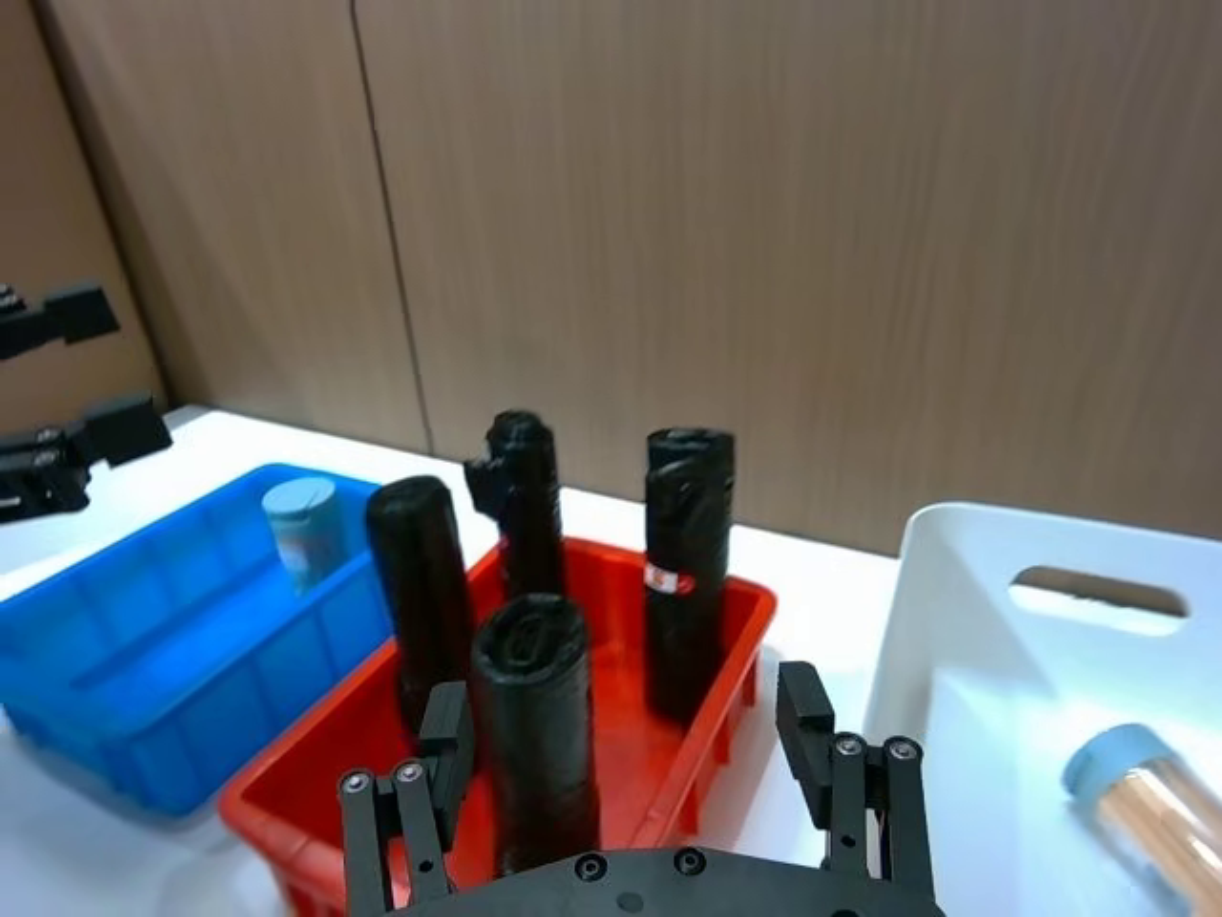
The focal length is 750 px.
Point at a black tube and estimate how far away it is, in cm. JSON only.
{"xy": [690, 482], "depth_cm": 36.9}
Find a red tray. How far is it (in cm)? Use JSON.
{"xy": [273, 788], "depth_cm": 32.8}
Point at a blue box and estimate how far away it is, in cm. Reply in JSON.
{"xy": [163, 658], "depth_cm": 49.6}
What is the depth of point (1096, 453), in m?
0.466
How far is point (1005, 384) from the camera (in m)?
0.474
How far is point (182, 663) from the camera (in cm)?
49.3
